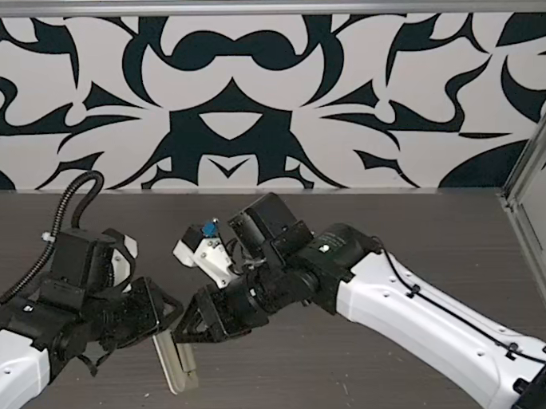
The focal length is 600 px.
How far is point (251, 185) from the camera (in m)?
1.262
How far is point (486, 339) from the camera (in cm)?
50.8
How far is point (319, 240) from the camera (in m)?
0.611
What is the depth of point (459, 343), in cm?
51.2
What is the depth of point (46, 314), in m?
0.590
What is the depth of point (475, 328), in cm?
51.6
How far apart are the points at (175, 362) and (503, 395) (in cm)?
39.6
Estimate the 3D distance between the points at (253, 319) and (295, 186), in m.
0.626
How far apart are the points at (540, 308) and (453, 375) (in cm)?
65.0
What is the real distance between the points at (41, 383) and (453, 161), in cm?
98.1
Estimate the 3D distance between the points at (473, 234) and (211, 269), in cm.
70.8
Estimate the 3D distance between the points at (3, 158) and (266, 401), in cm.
70.6
